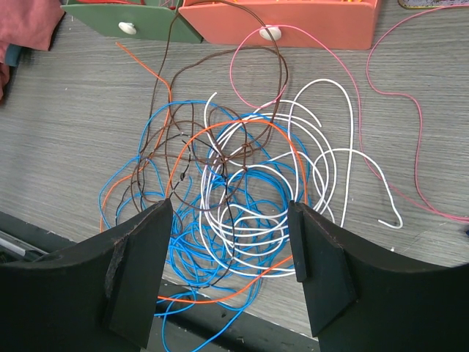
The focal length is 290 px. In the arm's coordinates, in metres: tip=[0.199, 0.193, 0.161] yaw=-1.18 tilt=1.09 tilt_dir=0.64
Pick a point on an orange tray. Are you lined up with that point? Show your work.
Orange tray: pixel (344, 25)
Going straight down, the gripper lands at: (288, 216)
Gap right in the picture ≈ 0.057 m
Gap up in the picture ≈ 0.160 m
Picture right, in the arm's axes = (cos(yaw), sin(yaw)) = (cos(-1.18), sin(-1.18)) = (0.381, -0.925)
Picture up, in the arm's axes = (-sin(yaw), cos(yaw)) = (0.925, 0.381)
Move = gap right × picture right + gap up × picture up = 0.057 × (0.381, -0.925) + 0.160 × (0.925, 0.381) = (0.170, 0.008) m
Goal = tip + move = (0.199, 0.193) + (0.170, 0.008) = (0.369, 0.201) m
Length of the move = √(0.170² + 0.008²) = 0.170 m
Lined up (within 0.02 m)? 0.170 ≥ 0.02, so no
